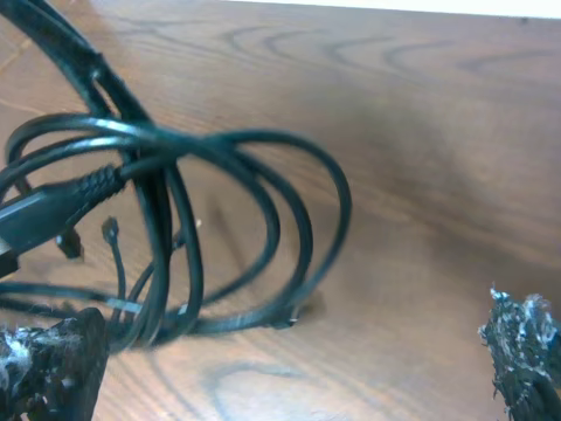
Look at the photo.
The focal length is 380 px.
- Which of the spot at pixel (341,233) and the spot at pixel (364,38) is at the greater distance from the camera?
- The spot at pixel (364,38).
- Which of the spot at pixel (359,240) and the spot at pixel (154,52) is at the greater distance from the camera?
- The spot at pixel (154,52).
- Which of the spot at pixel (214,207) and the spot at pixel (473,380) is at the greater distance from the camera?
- The spot at pixel (214,207).
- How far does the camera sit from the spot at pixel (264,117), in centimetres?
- About 54.3 centimetres.
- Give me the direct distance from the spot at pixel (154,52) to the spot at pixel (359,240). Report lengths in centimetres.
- About 54.5 centimetres.
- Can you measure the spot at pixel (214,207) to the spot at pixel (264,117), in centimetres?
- About 15.4 centimetres.
